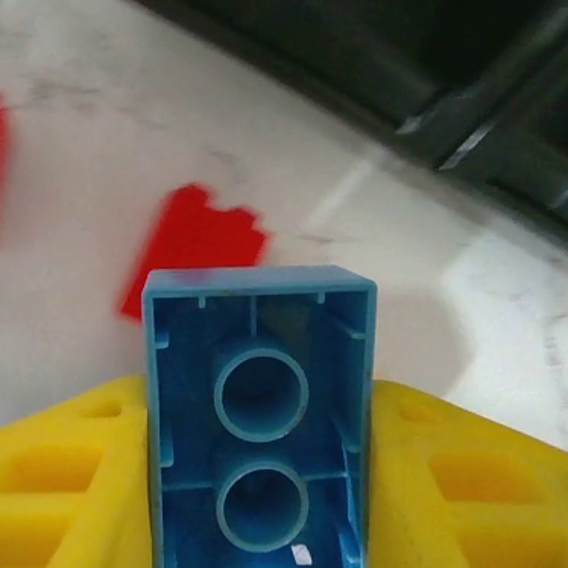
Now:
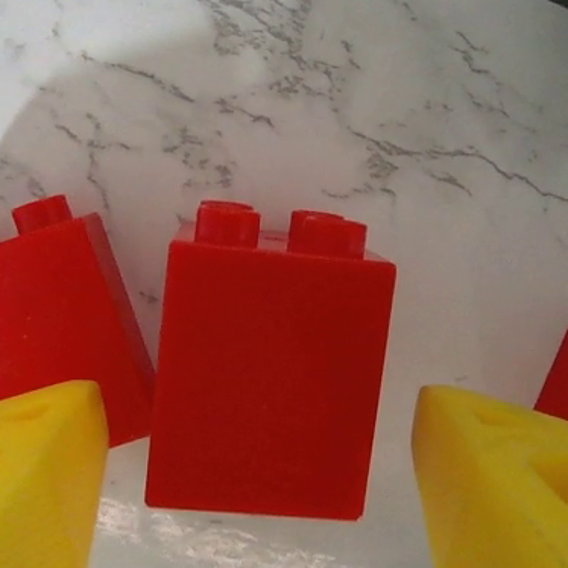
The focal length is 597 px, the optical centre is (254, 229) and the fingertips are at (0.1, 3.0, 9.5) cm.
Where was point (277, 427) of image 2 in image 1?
out of view
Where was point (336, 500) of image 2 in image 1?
out of view
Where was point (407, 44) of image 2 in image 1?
[61, 27]
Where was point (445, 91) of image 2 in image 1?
[84, 56]
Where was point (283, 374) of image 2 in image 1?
out of view
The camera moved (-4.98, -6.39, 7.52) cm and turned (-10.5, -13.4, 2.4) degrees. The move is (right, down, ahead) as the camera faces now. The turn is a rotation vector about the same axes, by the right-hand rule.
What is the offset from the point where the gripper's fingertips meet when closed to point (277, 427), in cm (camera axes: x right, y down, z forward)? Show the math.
Match in image 1: out of view, so can't triangulate
Estimated depth ≈ 8.5 cm
Right of the camera = (x - centre x) · depth / focal length = (277 - 254) · 8.5 / 597 = 0.3 cm
Down from the camera = (y - centre y) · depth / focal length = (427 - 229) · 8.5 / 597 = 2.8 cm
Offset = (right, down, depth) - fingertips = (0.3, 2.8, 8.5) - (0.1, 3.0, 9.5) = (0.2, -0.2, -1.0) cm
Is that point where the fingertips would close? yes
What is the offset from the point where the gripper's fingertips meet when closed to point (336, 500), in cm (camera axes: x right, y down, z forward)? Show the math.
Match in image 1: out of view, so can't triangulate
Estimated depth ≈ 8.7 cm
Right of the camera = (x - centre x) · depth / focal length = (336 - 254) · 8.7 / 597 = 1.2 cm
Down from the camera = (y - centre y) · depth / focal length = (500 - 229) · 8.7 / 597 = 3.9 cm
Offset = (right, down, depth) - fingertips = (1.2, 3.9, 8.7) - (0.1, 3.0, 9.5) = (1.1, 0.9, -0.8) cm
Is that point where the fingertips would close? yes
